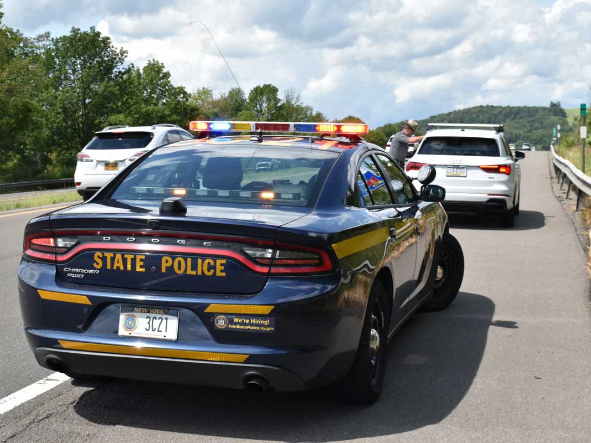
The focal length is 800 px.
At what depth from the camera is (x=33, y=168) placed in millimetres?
64984

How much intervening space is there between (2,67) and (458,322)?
172 ft

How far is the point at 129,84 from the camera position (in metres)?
75.1

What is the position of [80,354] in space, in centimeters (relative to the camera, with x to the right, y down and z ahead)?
(-111, 68, 411)

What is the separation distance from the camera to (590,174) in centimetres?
2317

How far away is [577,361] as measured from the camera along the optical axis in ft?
18.6

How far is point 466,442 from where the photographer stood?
4096 mm

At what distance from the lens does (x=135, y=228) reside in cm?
405

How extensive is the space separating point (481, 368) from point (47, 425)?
9.45 ft

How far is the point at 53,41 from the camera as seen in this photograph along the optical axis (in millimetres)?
74999

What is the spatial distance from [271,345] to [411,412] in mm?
1102

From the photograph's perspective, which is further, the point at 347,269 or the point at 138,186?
the point at 138,186

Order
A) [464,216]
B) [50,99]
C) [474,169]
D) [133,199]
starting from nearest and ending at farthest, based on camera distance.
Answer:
[133,199], [474,169], [464,216], [50,99]

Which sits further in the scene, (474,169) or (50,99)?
(50,99)

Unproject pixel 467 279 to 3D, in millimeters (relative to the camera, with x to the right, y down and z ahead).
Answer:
(1966, 663, 9097)

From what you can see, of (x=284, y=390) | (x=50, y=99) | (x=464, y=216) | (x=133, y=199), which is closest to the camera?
(x=284, y=390)

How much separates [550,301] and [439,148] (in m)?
7.30

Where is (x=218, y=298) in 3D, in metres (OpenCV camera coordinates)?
(-0.38, 0.38, 3.93)

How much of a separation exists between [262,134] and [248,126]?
1.38 feet

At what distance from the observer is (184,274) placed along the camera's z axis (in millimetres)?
3985

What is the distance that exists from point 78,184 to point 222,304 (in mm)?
15695

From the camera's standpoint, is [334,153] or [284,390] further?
[334,153]

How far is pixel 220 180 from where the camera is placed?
4892 mm
